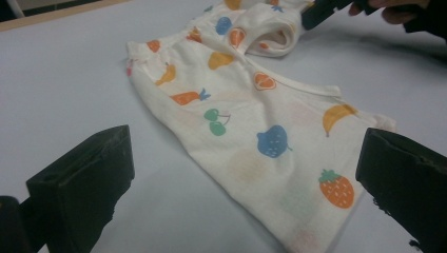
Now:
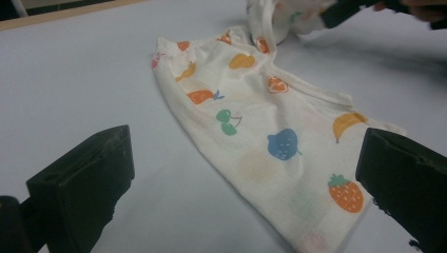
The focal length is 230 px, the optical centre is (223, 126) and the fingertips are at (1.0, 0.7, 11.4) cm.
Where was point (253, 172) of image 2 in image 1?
[243, 172]
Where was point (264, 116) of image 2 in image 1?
[252, 114]
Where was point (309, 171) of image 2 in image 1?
[300, 167]
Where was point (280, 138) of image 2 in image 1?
[270, 135]
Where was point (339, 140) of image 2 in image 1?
[330, 134]
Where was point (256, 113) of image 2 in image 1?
[244, 111]
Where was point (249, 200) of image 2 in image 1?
[239, 202]
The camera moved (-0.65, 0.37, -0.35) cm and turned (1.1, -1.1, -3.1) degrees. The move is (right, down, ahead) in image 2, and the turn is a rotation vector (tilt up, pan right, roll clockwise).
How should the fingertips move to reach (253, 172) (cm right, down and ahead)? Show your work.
In image 1: (243, 172)
Lens distortion: small
Corrected for the turn = (243, 172) rotated by (-1.1, 1.1, 3.1) degrees = (245, 178)
Shift in x = 245 - 253 = -8 px, too small to triangulate
Depth by eye: about 17.3 cm
Right of the camera = (x - centre x) * depth / focal length = (253 - 223) * 17.3 / 230 = 2.3 cm
Down from the camera = (y - centre y) * depth / focal length = (172 - 126) * 17.3 / 230 = 3.5 cm
Offset = (right, down, depth) - fingertips = (2.3, 3.5, 17.3) - (1.0, 0.7, 11.4) = (1.3, 2.8, 5.9) cm
Would the fingertips close on that exact spot? no
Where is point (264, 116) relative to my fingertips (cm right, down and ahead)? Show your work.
In image 1: (252, 114)
Lens distortion: small
Corrected for the turn = (252, 114) rotated by (-1.1, 1.1, 3.1) degrees = (257, 120)
Shift in x = 257 - 264 = -7 px, too small to triangulate
Depth by eye: about 21.7 cm
Right of the camera = (x - centre x) * depth / focal length = (264 - 223) * 21.7 / 230 = 3.9 cm
Down from the camera = (y - centre y) * depth / focal length = (116 - 126) * 21.7 / 230 = -0.9 cm
Offset = (right, down, depth) - fingertips = (3.9, -0.9, 21.7) - (1.0, 0.7, 11.4) = (2.9, -1.6, 10.3) cm
Would the fingertips close on that exact spot? no
